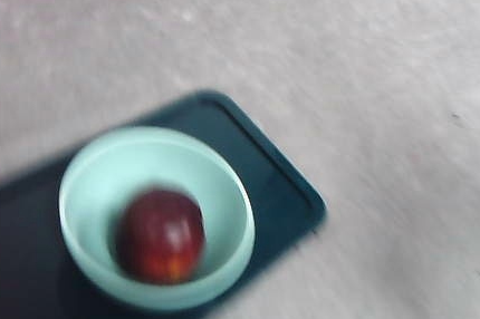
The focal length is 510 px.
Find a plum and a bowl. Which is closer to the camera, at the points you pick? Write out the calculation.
Plum: pixel (160, 234), depth: about 31.7 cm
Bowl: pixel (231, 200), depth: about 36.7 cm
Comparison: 31.7 < 36.7
Closer: plum
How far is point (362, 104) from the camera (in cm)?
53.2
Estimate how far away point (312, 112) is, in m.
0.500
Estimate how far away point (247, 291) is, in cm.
38.5
